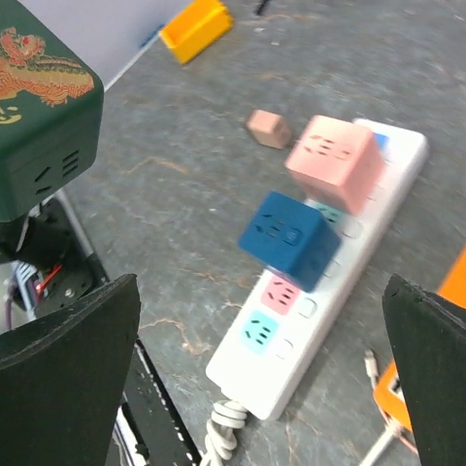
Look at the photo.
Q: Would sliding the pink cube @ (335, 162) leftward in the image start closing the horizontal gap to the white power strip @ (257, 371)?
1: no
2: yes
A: 2
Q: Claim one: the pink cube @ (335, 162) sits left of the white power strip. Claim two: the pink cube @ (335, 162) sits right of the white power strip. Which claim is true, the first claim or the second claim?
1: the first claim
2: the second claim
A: 2
